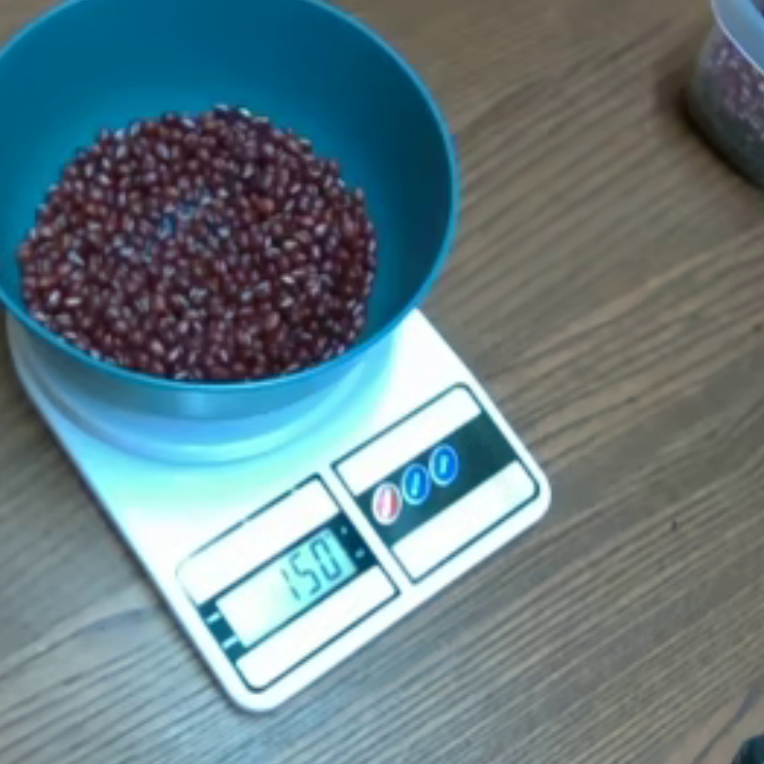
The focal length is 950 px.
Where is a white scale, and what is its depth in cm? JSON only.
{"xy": [304, 514], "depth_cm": 35.6}
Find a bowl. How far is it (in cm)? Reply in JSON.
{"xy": [188, 45], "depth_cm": 35.8}
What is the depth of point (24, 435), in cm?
37.9
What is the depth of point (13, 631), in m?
0.351
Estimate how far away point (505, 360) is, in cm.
41.3
